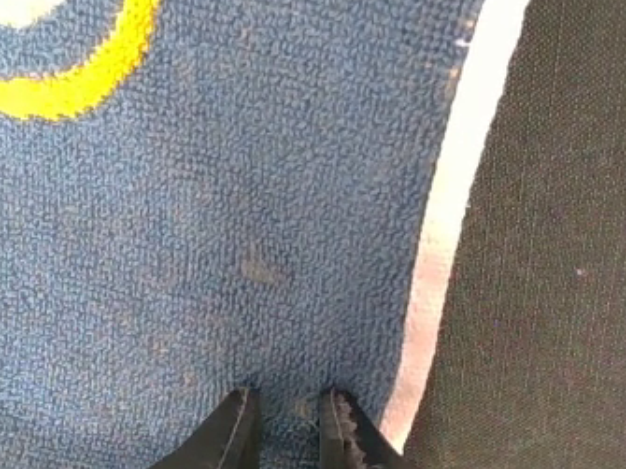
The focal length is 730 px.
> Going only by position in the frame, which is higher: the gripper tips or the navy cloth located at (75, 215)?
The navy cloth located at (75, 215)
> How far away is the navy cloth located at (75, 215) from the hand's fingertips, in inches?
2.2 in
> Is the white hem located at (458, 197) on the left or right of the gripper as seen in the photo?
Right
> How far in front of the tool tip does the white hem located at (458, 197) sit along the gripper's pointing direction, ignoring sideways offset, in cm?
2.2 cm
